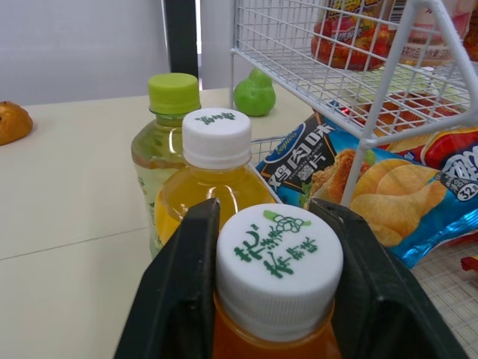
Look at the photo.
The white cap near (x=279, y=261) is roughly 0.029 meters across.
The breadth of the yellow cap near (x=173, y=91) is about 0.028 meters.
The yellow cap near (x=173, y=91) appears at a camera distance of 0.162 meters.
